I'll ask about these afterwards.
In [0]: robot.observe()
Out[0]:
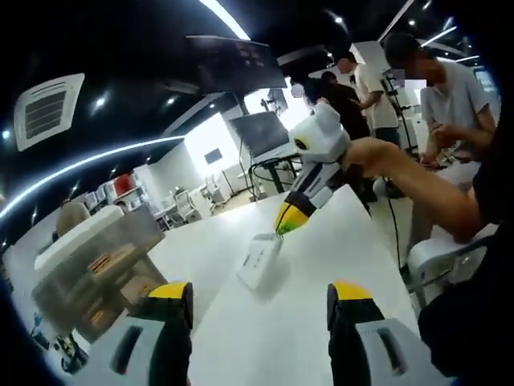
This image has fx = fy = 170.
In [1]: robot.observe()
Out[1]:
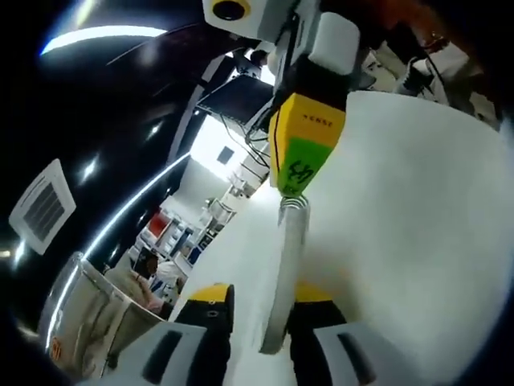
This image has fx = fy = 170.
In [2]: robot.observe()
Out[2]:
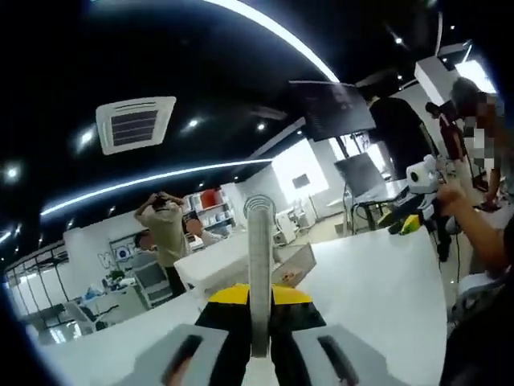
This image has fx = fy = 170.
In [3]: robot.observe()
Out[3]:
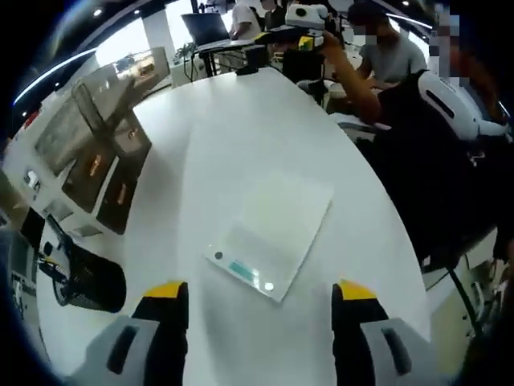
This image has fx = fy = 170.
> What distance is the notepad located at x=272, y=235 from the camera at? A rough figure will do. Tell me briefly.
About 18 cm from the camera.
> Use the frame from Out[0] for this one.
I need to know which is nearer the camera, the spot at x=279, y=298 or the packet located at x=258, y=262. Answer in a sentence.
Pretty sure it's the spot at x=279, y=298.
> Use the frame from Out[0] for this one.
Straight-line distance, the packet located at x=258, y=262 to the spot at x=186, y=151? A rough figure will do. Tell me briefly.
Close to 537 cm.
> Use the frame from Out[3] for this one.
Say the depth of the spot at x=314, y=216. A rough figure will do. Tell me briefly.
Around 19 cm.
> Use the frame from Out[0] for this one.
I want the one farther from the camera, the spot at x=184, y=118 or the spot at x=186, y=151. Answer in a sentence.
I'd go with the spot at x=186, y=151.
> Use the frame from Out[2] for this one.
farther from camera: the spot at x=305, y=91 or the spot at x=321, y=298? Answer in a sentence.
The spot at x=305, y=91 is further away.
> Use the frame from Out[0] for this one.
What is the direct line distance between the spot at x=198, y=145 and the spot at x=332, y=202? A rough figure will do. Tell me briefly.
About 509 cm.
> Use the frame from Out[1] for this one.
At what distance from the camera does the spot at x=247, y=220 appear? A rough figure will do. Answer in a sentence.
It's 47 cm away.
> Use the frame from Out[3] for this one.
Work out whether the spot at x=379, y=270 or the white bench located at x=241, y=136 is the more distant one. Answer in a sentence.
The white bench located at x=241, y=136, it's more distant.
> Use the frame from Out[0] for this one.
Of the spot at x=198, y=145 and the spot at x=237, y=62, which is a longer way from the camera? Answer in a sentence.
The spot at x=198, y=145 sits farther back.
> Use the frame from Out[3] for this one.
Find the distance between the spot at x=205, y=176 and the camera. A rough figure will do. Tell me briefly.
Looks like 24 cm.
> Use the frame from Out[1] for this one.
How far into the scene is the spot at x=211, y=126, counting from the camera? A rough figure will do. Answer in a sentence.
It's roughly 434 cm from the lens.
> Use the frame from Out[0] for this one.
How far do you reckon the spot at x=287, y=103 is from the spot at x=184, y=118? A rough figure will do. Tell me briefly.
Somewhere around 367 cm.
